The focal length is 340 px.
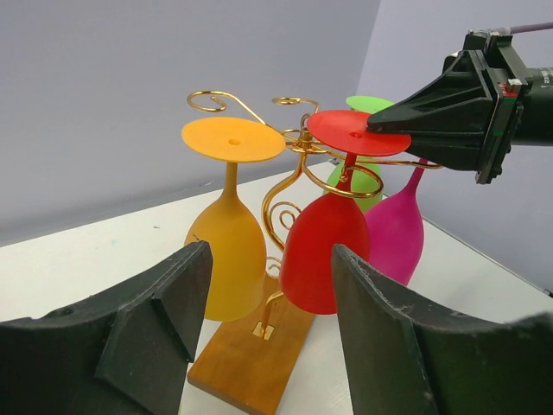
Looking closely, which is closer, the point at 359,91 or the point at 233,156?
the point at 233,156

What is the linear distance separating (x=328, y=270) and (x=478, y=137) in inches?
5.83

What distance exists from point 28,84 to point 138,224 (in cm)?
29.4

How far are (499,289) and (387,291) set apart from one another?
2.387 ft

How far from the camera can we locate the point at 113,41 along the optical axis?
0.548 metres

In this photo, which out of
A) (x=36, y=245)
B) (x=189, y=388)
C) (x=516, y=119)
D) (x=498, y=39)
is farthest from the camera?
(x=36, y=245)

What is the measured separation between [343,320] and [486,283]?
2.295ft

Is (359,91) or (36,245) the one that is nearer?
(36,245)

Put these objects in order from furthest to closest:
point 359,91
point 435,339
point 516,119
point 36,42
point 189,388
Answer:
1. point 359,91
2. point 36,42
3. point 189,388
4. point 516,119
5. point 435,339

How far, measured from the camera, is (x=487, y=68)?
9.72 inches

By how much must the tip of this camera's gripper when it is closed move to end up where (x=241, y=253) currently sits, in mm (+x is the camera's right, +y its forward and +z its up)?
(-28, 137, -20)

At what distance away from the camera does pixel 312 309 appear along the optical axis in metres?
0.310

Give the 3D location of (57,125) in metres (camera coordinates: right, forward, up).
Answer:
(-0.378, 0.568, 0.144)

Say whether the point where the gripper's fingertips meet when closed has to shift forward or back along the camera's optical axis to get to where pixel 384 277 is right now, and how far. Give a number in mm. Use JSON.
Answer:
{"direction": "back", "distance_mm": 49}

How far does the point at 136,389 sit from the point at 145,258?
1.870ft

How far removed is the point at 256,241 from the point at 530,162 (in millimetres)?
696

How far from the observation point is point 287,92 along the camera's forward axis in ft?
2.747

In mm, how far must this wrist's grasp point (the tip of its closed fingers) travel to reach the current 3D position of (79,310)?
86

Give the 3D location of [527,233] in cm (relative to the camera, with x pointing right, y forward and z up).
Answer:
(54.8, 74.1, -5.1)

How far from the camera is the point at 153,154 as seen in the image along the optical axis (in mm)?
710

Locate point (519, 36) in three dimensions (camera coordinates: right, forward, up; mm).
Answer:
(479, 669, 348)

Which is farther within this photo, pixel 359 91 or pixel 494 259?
pixel 359 91

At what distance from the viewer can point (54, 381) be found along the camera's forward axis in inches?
2.12

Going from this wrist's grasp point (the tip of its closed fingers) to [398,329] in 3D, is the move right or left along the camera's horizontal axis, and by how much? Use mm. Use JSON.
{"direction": "right", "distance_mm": 27}

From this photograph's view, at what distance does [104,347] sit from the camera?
62 millimetres

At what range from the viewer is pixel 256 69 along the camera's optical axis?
746 millimetres

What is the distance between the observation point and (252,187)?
2.799 feet
